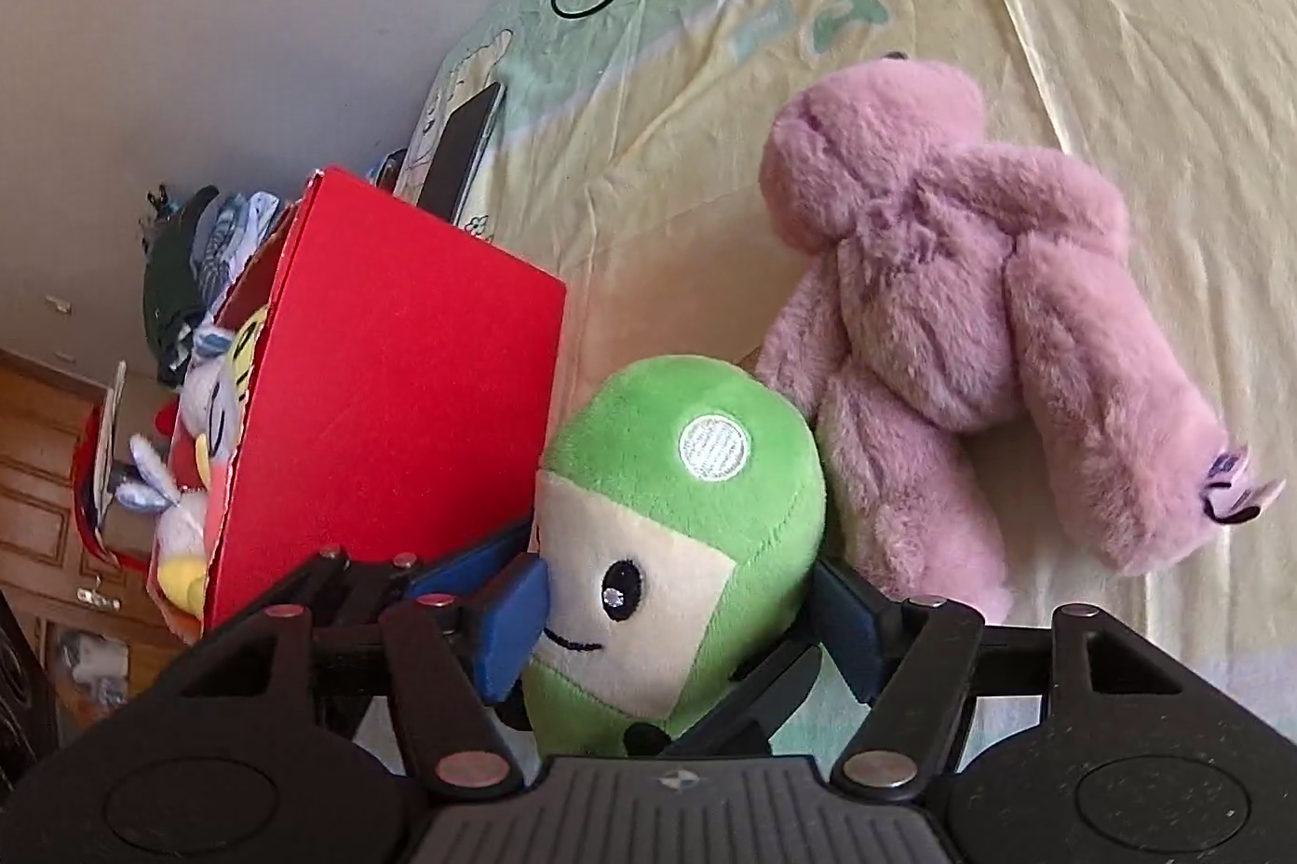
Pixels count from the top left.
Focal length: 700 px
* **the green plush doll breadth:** 2.1 inches
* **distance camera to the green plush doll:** 4.9 inches
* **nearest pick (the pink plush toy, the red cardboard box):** The pink plush toy
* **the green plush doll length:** 2.9 inches
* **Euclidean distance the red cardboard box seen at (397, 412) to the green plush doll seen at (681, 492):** 6.2 inches
